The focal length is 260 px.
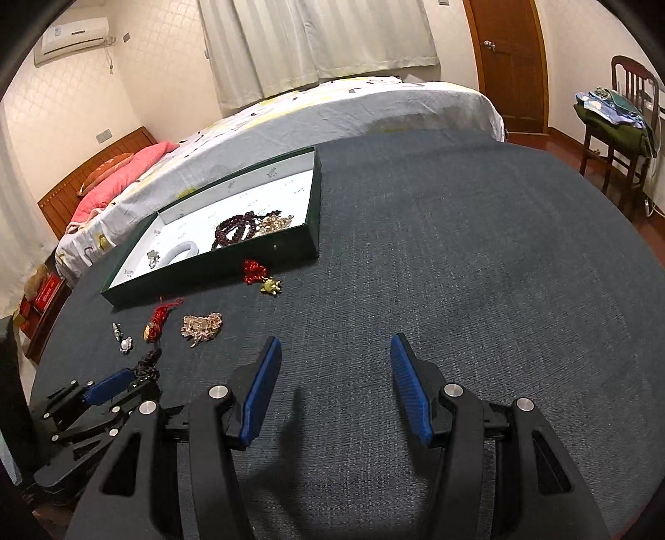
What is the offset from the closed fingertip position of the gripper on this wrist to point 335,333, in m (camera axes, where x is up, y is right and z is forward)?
(0.001, -0.002, 0.033)

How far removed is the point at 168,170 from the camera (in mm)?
595

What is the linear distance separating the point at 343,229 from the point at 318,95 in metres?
0.838

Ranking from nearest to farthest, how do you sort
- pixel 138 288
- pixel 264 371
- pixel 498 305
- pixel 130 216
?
pixel 264 371 → pixel 498 305 → pixel 138 288 → pixel 130 216

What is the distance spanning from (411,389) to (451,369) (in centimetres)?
5.7

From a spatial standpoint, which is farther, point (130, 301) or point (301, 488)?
point (130, 301)

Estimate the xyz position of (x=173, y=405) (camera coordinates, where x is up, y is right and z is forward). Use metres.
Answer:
(-0.097, -0.125, 0.149)

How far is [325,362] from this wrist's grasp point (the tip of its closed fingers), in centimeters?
2.6

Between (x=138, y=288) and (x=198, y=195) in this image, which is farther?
(x=198, y=195)

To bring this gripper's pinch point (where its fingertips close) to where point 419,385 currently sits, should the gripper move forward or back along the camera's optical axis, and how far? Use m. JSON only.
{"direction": "back", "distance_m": 0.049}

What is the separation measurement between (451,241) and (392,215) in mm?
65

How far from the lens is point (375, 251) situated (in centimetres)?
20.4

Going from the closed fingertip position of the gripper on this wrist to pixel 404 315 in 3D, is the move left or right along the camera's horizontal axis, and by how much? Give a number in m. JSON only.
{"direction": "right", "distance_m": 0.042}

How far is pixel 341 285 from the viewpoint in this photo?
0.189m

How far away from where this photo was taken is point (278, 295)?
0.653 feet

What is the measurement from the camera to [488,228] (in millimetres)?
188

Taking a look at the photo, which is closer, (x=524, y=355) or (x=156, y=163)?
(x=524, y=355)

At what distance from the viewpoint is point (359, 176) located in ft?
1.011

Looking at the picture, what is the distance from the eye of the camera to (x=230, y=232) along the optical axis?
29.3cm

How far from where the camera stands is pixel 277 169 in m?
0.355

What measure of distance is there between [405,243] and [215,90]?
2.170 metres

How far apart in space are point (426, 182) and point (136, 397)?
1.128 ft

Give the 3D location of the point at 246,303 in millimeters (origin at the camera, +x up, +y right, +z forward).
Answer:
(-20, -75, 203)

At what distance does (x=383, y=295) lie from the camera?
17.2cm

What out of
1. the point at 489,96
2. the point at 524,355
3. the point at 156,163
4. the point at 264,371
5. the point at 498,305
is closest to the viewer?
the point at 264,371

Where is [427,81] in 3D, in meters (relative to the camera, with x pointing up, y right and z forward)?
(1.487, 0.687, 1.400)

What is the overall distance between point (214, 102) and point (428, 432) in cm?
230.5
